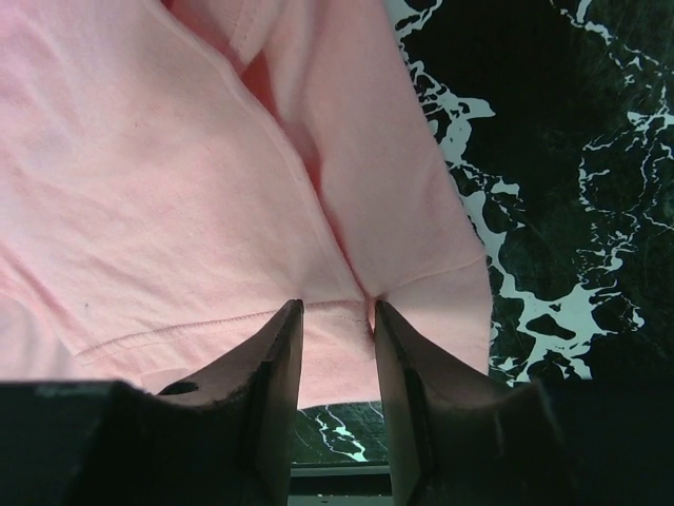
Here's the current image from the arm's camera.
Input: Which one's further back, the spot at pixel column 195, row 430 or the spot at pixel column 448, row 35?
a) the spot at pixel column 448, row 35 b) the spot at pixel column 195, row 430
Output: a) the spot at pixel column 448, row 35
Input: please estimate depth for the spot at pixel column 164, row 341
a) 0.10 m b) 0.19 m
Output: b) 0.19 m
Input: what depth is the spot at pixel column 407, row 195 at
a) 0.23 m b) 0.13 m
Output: b) 0.13 m
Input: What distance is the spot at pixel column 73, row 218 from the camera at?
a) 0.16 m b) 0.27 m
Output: a) 0.16 m
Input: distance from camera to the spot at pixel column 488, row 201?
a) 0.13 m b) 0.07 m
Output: a) 0.13 m
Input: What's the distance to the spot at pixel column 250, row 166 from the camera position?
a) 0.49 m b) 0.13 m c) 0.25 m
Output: b) 0.13 m
